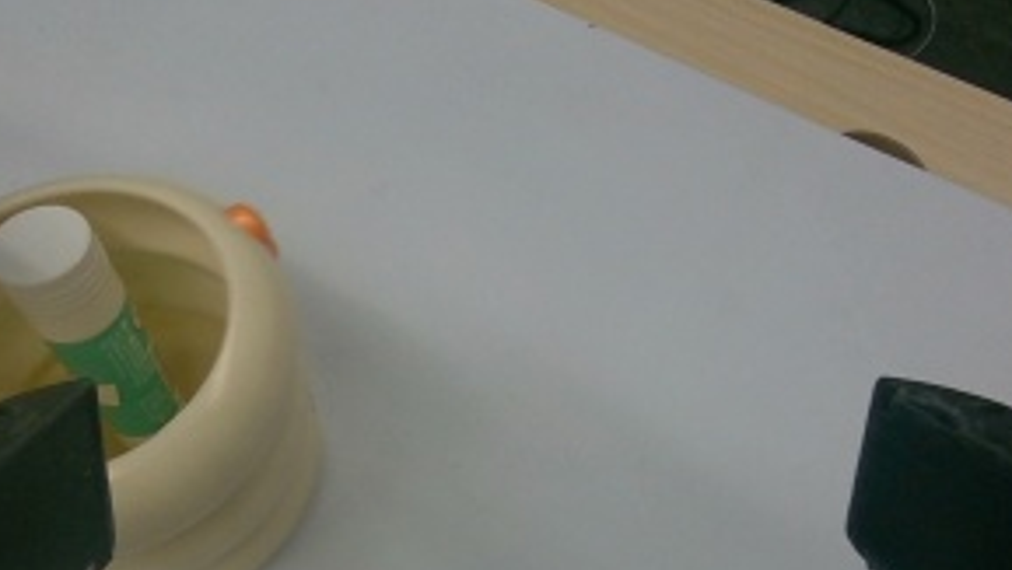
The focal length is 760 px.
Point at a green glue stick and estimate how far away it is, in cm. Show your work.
Position in the image: (47, 260)
Endpoints: (54, 346), (124, 293)
Apparent size = √((124 − 54)² + (346 − 293)²) = 88 px
True size ≈ 2.2 cm
Distance = focal length × true size / apparent size = 760 × 2.2 / 88 = 19.0 cm
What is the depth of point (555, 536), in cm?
25.2
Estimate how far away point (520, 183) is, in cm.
32.1
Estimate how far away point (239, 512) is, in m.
0.194
